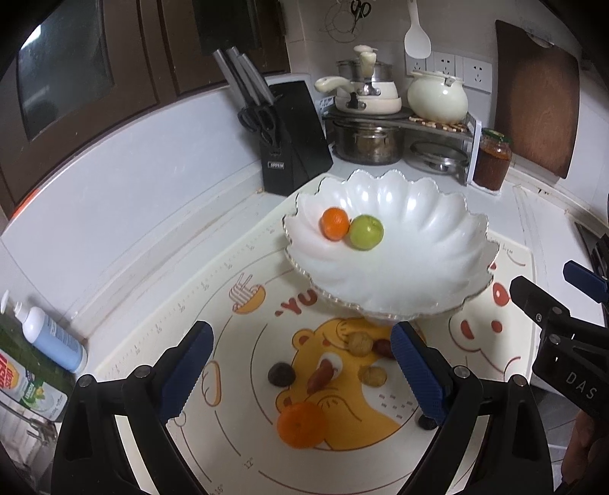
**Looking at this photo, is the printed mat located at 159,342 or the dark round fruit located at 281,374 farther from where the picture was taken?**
The printed mat.

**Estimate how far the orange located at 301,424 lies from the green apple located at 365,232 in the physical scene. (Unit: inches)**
About 9.4 inches.

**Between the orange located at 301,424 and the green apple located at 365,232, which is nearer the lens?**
The orange.

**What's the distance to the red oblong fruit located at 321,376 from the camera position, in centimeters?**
About 20.6 centimeters.

